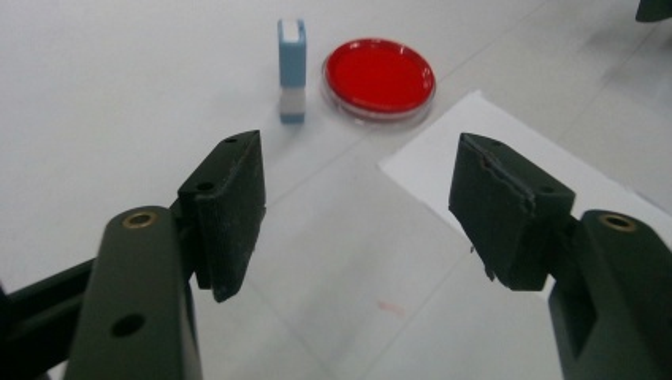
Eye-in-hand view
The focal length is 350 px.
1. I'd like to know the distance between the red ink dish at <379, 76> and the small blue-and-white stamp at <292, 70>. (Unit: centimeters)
7 cm
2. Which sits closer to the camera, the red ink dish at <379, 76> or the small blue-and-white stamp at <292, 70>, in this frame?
the small blue-and-white stamp
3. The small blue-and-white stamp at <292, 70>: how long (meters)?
0.06 m
